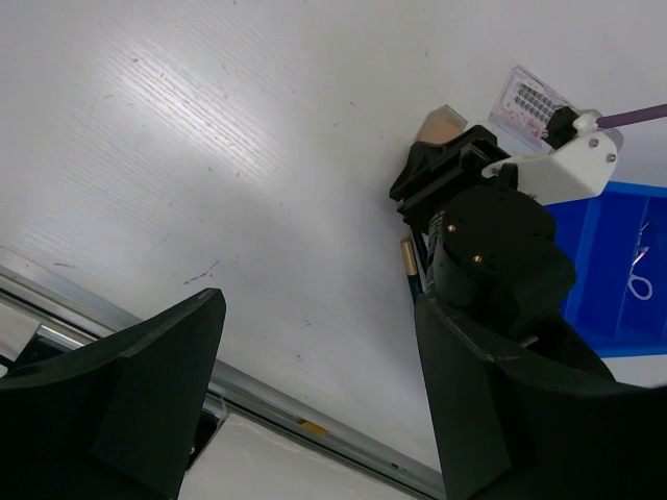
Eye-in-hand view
Question: Which of the two, pixel x=63, y=308 or pixel x=47, y=481, is further from the camera? Answer in a sentence.
Answer: Of pixel x=63, y=308 and pixel x=47, y=481, the more remote from the camera is pixel x=63, y=308.

Question: Looking from the camera, how much further away is pixel x=275, y=477 than pixel x=155, y=458 (centimetres)? Answer in a sentence.
Answer: The depth offset of pixel x=275, y=477 relative to pixel x=155, y=458 is 37.5 centimetres.

Question: What distance separates pixel x=102, y=466 from the camera (centimetres)? Answer in a sentence.
Answer: From the lens, pixel x=102, y=466 is about 7.5 centimetres away.

Question: From the camera, how far is pixel x=478, y=322 (centimetres)? Answer in a sentence.
Answer: Looking through the camera, pixel x=478, y=322 is about 24.2 centimetres away.

